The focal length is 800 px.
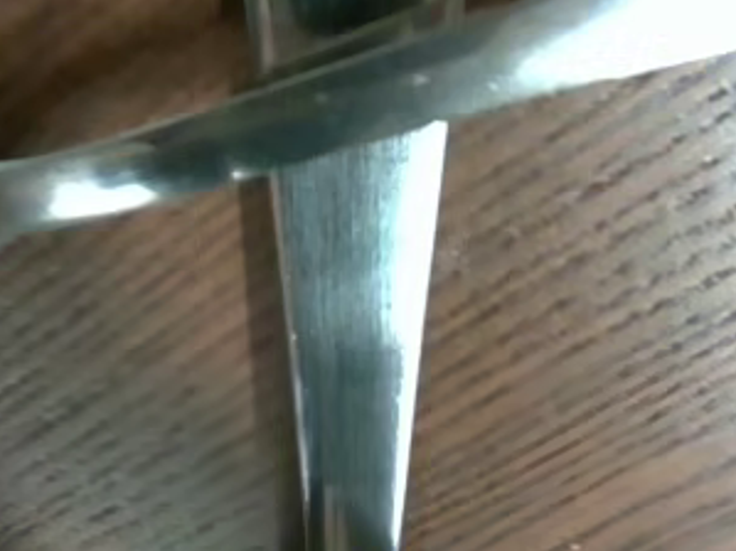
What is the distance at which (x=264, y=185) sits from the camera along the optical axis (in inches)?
2.69

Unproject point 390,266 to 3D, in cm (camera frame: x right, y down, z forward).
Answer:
(0.2, -0.1, 7.1)

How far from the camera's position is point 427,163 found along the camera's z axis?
6.7 cm

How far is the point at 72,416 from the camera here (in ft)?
0.260

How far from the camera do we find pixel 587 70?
0.062 metres

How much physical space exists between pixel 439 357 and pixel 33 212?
4.0cm

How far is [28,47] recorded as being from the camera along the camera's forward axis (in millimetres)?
62

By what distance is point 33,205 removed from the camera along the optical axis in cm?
6.3

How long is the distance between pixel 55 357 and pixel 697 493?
72 millimetres

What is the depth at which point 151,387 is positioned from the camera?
7.8 cm

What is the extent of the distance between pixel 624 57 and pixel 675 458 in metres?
0.047

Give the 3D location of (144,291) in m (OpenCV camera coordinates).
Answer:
(-0.021, 0.002, 0.073)

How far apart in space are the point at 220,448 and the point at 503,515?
0.033m

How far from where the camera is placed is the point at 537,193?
7.2 centimetres

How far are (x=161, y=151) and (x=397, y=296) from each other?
0.081 ft

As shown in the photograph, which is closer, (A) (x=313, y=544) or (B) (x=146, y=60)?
(B) (x=146, y=60)

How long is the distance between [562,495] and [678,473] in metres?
0.013

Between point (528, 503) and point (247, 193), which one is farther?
point (528, 503)

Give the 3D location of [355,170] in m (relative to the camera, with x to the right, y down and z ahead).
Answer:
(-0.001, -0.008, 0.066)

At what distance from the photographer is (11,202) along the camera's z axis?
63 mm
